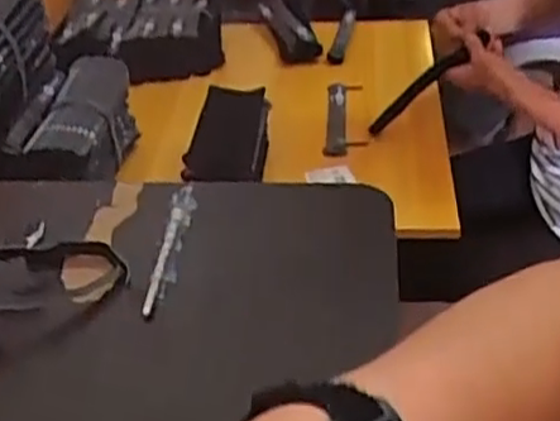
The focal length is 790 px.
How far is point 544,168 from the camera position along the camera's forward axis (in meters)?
1.028

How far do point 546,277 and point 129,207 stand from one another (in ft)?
0.967

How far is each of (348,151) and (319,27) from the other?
14.37 inches

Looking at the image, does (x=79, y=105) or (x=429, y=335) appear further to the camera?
(x=79, y=105)

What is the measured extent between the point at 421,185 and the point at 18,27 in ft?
1.991

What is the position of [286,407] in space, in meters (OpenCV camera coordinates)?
(0.002, 0.071, 0.287)

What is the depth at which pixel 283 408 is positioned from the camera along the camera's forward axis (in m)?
0.286

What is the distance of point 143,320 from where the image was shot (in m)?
0.485

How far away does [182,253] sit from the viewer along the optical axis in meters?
0.530

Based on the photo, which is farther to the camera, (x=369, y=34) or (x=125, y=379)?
(x=369, y=34)

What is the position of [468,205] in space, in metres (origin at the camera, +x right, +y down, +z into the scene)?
(0.276, -0.007, 1.166)

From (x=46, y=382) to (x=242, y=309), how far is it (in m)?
0.134

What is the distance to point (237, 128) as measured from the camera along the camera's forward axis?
3.533 feet

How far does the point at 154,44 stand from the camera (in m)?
1.111

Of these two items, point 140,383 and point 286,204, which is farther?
point 286,204

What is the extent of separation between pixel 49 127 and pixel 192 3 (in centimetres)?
39.2

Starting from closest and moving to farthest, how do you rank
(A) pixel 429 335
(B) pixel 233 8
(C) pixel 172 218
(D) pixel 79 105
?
(A) pixel 429 335, (C) pixel 172 218, (D) pixel 79 105, (B) pixel 233 8

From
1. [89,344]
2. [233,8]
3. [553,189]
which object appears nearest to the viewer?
[89,344]

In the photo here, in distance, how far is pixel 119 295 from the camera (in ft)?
1.666

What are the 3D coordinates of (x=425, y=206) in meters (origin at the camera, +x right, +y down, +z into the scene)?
(0.222, -0.006, 1.215)

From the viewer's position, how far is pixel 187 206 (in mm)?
566

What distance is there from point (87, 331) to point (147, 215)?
10.3cm

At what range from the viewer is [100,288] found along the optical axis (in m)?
0.502
